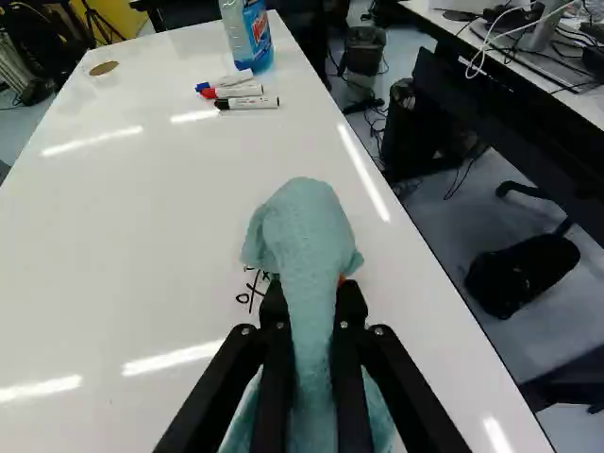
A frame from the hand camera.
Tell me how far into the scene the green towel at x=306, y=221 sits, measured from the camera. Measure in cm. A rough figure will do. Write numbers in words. Fifteen centimetres.
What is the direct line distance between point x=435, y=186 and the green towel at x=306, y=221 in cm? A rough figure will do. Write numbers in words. One hundred forty centimetres.
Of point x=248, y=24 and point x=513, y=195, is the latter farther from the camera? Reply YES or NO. YES.
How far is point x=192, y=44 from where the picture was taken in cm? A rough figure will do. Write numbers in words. Sixty centimetres.
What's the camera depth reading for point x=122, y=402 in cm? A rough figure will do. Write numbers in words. Eighteen centimetres.
